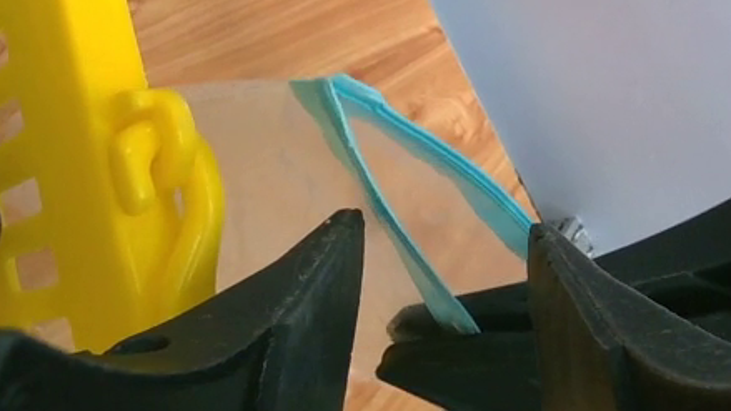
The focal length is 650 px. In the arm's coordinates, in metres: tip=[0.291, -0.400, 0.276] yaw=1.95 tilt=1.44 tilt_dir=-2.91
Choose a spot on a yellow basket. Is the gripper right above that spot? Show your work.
Yellow basket: at (95, 167)
Where the gripper would land: (31, 362)
Gap right in the image: about -0.067 m (measured in the arm's xy plane; from this camera angle, the point appears right of the landing spot)
Gap up in the image: about 0.000 m
Image right, in the arm's axes = (cos(yaw), sin(yaw)) = (cos(1.95), sin(1.95)) = (-0.370, 0.929)
Image up, in the arm's axes = (-sin(yaw), cos(yaw)) = (-0.929, -0.370)
Move = gap right * image right + gap up * image up = -0.067 * (-0.370, 0.929) + 0.000 * (-0.929, -0.370) = (0.025, -0.062) m
New position = tip + move = (0.291, -0.400) + (0.025, -0.062) = (0.316, -0.462) m
Length of the move = sqrt(0.025^2 + (-0.062)^2) = 0.067 m
Lined up (within 0.02 m)? 0.067 >= 0.02, so no
